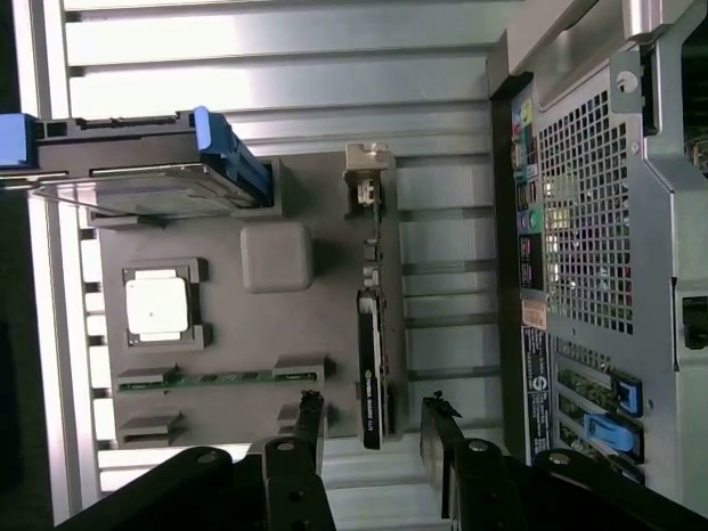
Taking depth into account, pixel (88, 210) and pixel (529, 145) are 11 inches apart.
As the crow flies, pixel (315, 316) to pixel (461, 162) is 6 inches.
Of pixel (529, 145) and pixel (57, 496), the shallower in depth is pixel (529, 145).
The distance between the lens and pixel (120, 278) is 13 inches.
In this image, the depth of pixel (461, 162) is roughly 13 inches.
The distance between the lens and pixel (88, 210) is 10 inches.
The camera sees pixel (315, 316) at a depth of 13 inches.
The distance from the camera to pixel (129, 101) is 13 inches.
